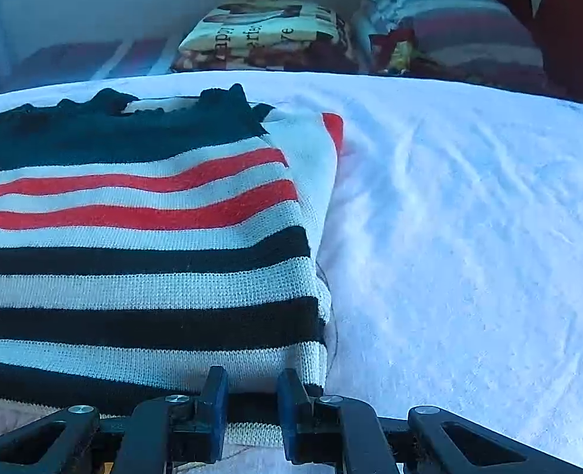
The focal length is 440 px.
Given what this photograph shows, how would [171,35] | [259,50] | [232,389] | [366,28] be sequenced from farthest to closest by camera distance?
[171,35] > [366,28] > [259,50] > [232,389]

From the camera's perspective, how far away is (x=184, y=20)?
5.223ft

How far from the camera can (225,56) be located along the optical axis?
1.127 m

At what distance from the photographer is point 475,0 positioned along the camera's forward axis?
1121 millimetres

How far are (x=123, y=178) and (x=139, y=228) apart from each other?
0.168 ft

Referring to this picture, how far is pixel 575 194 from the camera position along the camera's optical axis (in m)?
0.282

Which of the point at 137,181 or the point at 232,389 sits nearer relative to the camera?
the point at 232,389

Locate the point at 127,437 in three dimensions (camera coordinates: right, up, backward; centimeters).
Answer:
(-3.1, -3.8, -7.2)

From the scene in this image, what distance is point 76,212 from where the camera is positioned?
0.216 meters

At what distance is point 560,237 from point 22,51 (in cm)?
203.4

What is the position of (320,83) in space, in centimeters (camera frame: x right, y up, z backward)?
(2.9, 14.9, -40.7)

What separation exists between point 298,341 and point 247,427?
4.0 cm

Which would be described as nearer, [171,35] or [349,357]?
[349,357]

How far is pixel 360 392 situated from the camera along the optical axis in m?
0.159

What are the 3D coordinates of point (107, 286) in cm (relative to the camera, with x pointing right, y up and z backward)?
(-8.1, -2.1, -18.0)

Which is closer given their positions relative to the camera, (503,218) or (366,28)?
(503,218)

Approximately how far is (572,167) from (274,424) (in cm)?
32.5

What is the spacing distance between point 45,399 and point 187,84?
34.1 cm

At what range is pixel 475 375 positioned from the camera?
168 mm

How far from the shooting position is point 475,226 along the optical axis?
0.240 metres

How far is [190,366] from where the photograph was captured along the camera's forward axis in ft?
0.519

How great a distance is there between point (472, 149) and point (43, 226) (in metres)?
0.305

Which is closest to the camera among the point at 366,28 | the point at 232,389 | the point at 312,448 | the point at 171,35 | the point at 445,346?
the point at 312,448
